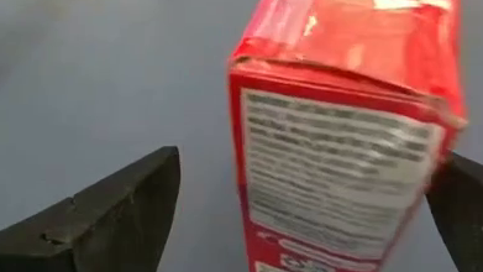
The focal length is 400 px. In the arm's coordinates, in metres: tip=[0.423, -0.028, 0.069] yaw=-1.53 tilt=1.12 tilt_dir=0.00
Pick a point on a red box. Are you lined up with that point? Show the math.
Red box: pixel (350, 110)
Going straight down, the gripper lands at: (303, 164)
Error right in the picture ≈ 0.000 m
Error up in the picture ≈ -0.018 m, after correcting for the viewing angle (in raw pixels, the point is above the landing spot)
Picture right, in the arm's axes = (cos(yaw), sin(yaw)) = (cos(-1.53), sin(-1.53)) = (0.041, -0.999)
Picture up, in the arm's axes = (-sin(yaw), cos(yaw)) = (0.999, 0.041)
Move = error right · picture right + error up · picture up = 0.000 · (0.041, -0.999) + (-0.018) · (0.999, 0.041) = (-0.018, -0.001) m
Target = tip + move = (0.423, -0.028) + (-0.018, -0.001) = (0.405, -0.029) m
Distance to move = √((-0.018)² + (-0.001)²) = 0.018 m
Lined up (within 0.02 m)? 0.018 < 0.02, so yes
